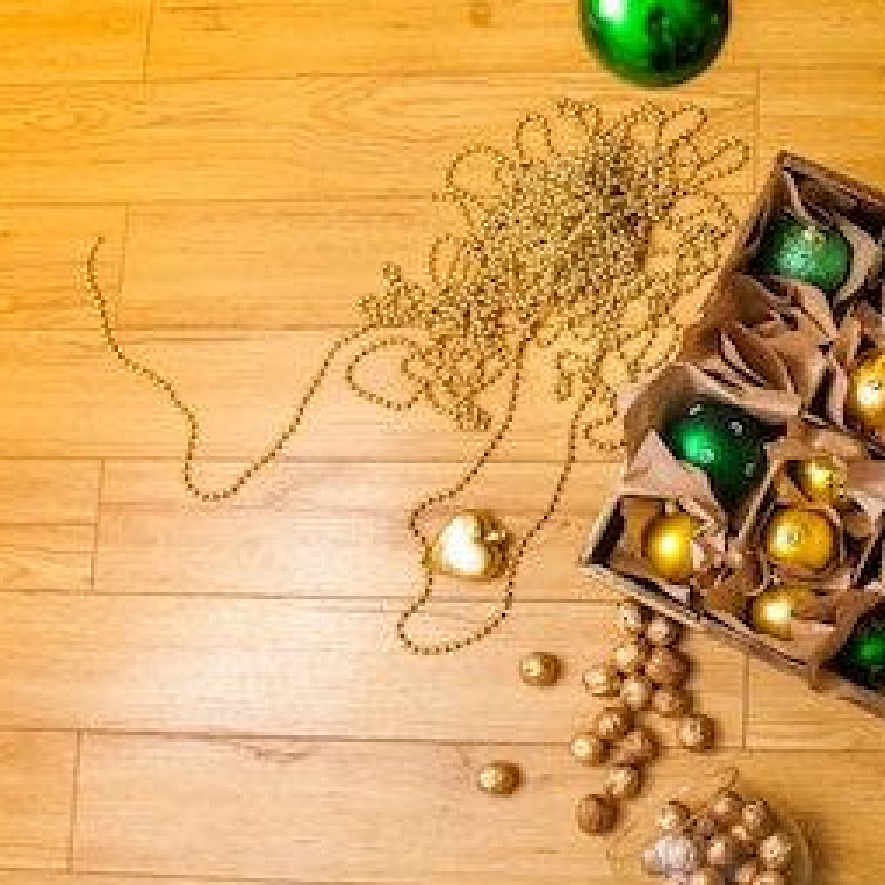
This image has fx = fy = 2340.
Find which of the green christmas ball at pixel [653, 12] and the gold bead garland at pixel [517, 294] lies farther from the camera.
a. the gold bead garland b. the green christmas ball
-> a
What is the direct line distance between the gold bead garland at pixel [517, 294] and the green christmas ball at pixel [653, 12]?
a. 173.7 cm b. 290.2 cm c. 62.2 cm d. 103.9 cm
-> c
